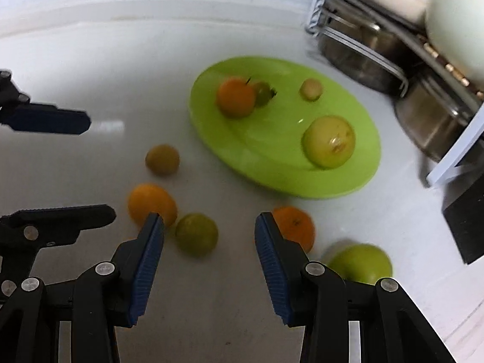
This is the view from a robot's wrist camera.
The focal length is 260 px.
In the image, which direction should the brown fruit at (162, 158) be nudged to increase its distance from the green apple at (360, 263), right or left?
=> Left
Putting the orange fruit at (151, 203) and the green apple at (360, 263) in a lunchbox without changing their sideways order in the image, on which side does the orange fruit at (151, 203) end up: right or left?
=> Left
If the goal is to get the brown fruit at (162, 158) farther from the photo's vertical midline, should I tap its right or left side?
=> Right
